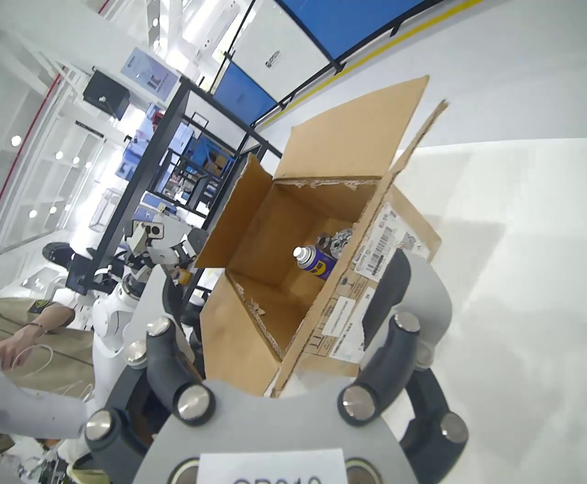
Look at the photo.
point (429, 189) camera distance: 361mm
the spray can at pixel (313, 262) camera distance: 374mm
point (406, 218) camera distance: 267mm
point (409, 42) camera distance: 1687mm
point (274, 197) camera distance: 500mm
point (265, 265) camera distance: 533mm
